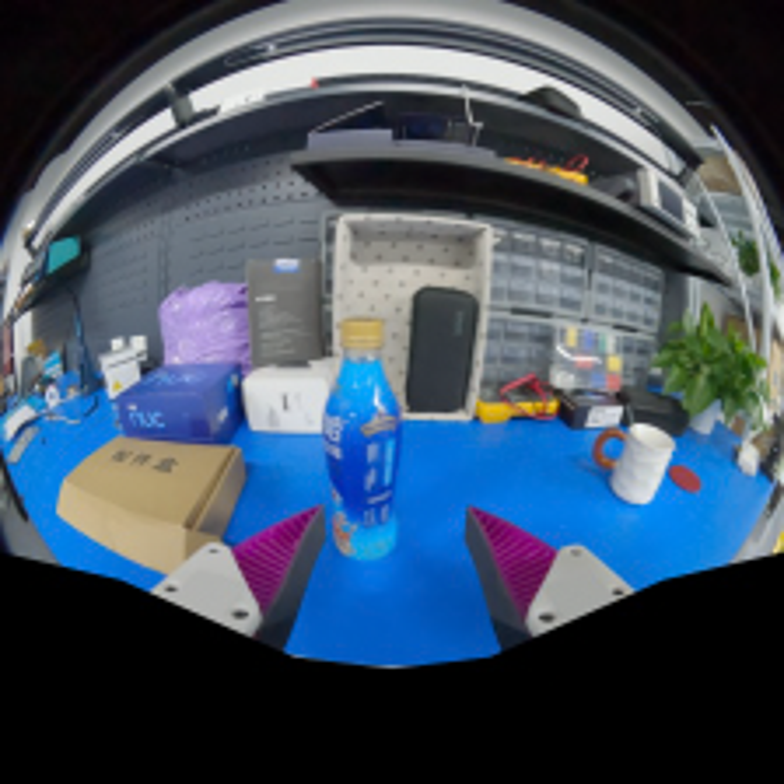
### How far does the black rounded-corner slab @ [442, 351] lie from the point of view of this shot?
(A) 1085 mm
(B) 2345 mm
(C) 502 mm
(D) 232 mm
C

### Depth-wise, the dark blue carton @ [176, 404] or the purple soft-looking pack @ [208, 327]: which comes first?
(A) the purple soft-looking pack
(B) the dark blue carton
B

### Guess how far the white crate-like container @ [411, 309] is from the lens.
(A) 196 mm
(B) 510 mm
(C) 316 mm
B

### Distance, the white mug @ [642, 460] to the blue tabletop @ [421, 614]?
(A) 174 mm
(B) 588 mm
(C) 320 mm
C

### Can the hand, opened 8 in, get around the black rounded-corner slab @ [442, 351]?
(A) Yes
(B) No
A

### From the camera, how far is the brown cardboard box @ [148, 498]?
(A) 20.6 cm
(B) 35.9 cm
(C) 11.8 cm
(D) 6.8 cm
A

